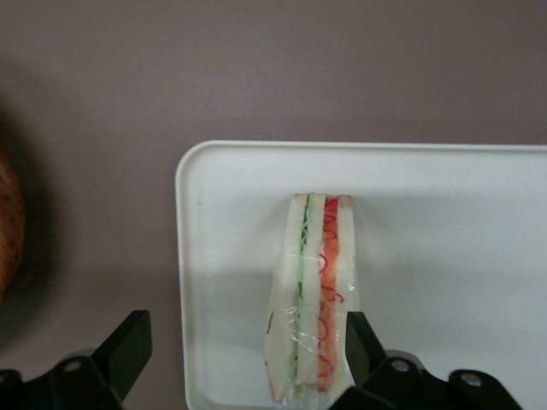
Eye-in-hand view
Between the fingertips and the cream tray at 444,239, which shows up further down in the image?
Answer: the fingertips
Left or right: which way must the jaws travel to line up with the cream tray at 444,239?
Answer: right
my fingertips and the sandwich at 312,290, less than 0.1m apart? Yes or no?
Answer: yes
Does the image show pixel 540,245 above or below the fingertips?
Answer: above
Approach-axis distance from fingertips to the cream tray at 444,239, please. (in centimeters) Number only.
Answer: 11.2
